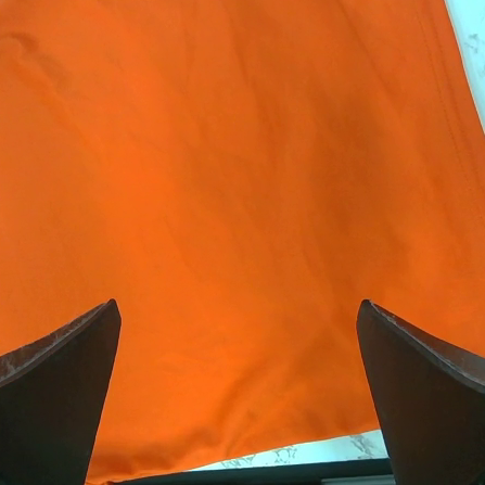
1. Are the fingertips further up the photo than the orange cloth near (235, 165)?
No.
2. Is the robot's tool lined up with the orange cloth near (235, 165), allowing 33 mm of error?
No.
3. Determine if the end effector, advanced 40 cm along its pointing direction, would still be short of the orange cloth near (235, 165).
No.
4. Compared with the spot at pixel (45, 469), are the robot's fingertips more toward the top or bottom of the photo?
Top.
